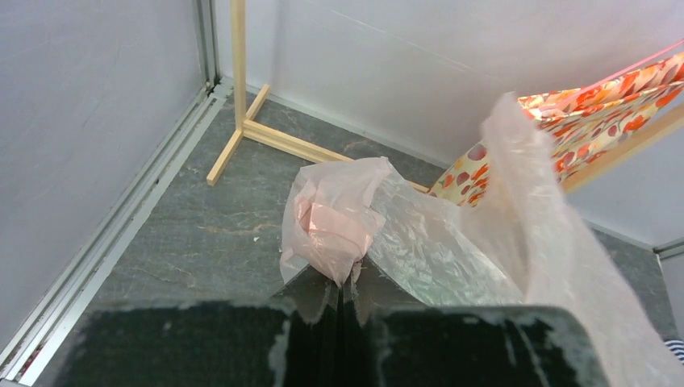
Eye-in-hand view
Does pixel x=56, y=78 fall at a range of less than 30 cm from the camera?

Nope.

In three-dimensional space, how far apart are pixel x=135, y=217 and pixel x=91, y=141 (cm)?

14.1 cm.

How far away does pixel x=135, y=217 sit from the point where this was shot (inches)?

23.2 in.

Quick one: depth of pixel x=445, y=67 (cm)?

64.0 cm.

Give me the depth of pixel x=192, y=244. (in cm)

58.9 cm.

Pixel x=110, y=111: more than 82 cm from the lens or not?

Nope.

